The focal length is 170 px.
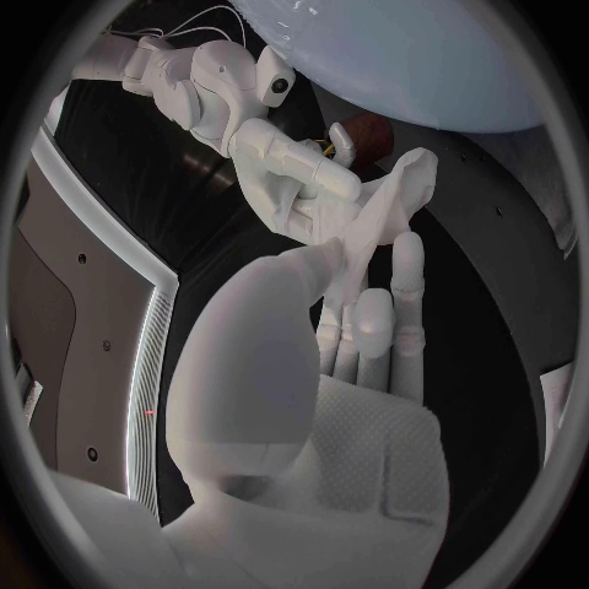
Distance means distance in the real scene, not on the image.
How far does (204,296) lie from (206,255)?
1.036 feet

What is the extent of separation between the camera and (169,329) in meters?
1.15

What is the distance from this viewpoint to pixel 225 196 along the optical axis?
103.2 cm

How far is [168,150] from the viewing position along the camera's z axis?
0.66 metres

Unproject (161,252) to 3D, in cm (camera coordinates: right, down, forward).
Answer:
(-117.9, -32.6, 115.9)

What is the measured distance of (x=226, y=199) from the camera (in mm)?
1048

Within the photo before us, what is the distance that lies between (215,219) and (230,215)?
11.8cm

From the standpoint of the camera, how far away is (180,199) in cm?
91.4

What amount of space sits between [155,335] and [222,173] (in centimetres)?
110.1

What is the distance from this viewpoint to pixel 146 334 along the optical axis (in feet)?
3.17

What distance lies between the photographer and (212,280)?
1012mm

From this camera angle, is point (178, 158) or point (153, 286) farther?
point (153, 286)

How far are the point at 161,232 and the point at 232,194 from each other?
64.7 centimetres

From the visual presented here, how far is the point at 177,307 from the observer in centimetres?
120.3

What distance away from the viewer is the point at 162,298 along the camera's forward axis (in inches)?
45.69

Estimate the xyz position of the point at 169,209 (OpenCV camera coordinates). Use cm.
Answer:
(-90.0, -51.3, 92.6)

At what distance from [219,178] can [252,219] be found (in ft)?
1.08

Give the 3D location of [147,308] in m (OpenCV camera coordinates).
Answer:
(-1.179, 0.065, 1.016)

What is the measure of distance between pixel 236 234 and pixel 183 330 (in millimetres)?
665

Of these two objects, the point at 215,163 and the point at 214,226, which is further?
the point at 214,226
